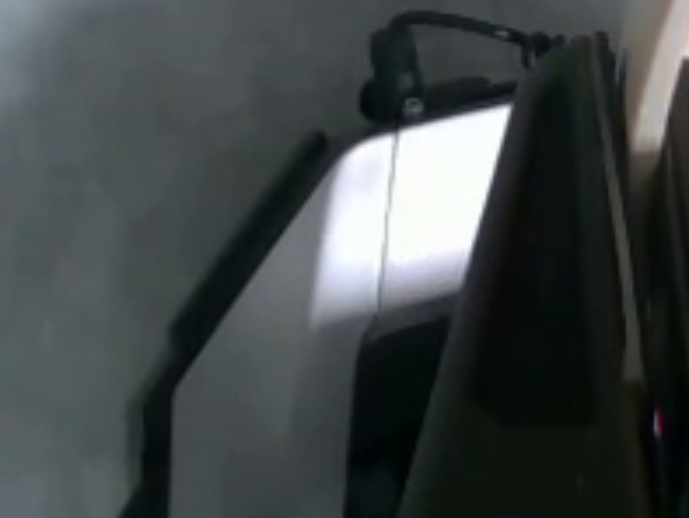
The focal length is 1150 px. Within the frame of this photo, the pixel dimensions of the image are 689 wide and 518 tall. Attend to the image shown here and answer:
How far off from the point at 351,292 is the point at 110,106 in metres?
0.261

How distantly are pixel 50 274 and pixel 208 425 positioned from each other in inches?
9.06

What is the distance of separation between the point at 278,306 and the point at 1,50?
282 millimetres

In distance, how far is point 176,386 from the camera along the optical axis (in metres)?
0.560

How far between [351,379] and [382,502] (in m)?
0.070

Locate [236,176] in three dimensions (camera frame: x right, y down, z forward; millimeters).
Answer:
(-66, -54, 758)

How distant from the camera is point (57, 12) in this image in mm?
719

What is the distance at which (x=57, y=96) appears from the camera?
28.64 inches

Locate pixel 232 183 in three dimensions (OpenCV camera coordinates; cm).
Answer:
(-6.8, -5.0, 75.8)

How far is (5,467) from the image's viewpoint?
2.514ft

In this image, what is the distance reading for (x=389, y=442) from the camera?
0.570 metres

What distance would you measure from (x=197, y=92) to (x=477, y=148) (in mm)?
256

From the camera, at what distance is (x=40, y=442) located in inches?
30.24

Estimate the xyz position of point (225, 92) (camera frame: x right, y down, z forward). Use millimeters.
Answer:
(-73, -108, 748)

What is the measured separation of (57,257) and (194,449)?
0.231 metres

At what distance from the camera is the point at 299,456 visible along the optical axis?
1.838ft

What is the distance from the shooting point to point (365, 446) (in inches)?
22.39

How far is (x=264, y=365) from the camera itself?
55.3cm
